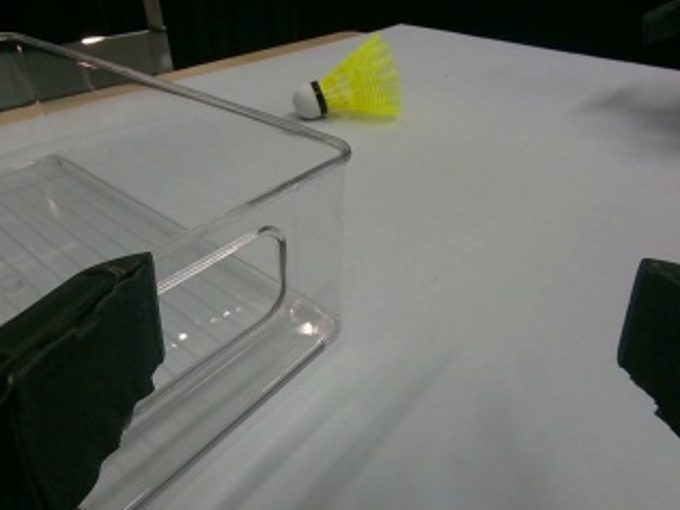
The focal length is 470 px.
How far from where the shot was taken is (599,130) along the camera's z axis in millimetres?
375

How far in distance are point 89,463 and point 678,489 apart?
16.6 cm

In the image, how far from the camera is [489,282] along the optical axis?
22.0cm

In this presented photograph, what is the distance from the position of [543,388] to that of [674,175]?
9.21 inches

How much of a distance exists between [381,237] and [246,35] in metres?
1.39

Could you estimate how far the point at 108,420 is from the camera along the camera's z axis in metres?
0.07

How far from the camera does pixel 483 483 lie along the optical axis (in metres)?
0.14

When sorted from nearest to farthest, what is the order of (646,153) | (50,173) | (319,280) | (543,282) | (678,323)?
(678,323) → (319,280) → (543,282) → (50,173) → (646,153)

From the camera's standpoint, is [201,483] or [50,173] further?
[50,173]

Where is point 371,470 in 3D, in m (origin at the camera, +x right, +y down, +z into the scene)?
(0.010, 0.068, 0.146)

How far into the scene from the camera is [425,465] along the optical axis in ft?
0.48

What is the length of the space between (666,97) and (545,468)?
442 millimetres

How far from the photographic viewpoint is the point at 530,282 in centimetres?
22.0

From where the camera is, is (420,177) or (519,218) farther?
(420,177)

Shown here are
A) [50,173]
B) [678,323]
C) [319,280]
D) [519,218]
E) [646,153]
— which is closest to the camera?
[678,323]

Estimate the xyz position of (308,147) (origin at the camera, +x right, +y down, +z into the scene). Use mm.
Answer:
(-10, -36, 158)

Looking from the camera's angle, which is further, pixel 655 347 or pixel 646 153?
pixel 646 153

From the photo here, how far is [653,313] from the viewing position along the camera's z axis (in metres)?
0.08

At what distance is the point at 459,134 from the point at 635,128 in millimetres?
155

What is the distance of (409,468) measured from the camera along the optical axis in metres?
0.15

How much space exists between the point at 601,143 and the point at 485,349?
0.25 metres

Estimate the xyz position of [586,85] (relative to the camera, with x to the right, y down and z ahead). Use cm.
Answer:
(25.1, -17.3, 47.0)

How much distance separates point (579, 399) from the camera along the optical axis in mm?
169
